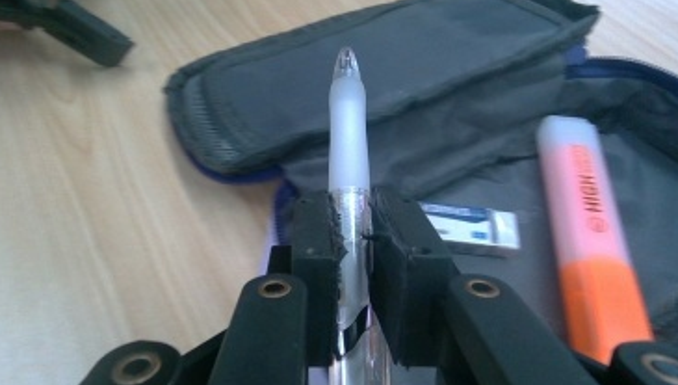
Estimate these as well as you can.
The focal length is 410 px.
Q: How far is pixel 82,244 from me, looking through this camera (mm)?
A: Close to 172 mm.
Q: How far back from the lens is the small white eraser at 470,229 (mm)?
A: The camera is 172 mm from the small white eraser at 470,229.
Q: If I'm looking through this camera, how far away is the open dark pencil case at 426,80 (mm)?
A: Somewhere near 191 mm.
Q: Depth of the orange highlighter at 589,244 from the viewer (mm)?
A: Looks like 163 mm.
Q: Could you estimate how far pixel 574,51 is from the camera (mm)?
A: Roughly 208 mm.
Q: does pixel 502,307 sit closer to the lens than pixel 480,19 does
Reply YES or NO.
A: YES
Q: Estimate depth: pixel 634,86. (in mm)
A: It's 207 mm away.
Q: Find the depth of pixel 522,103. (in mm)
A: I'd say 210 mm.
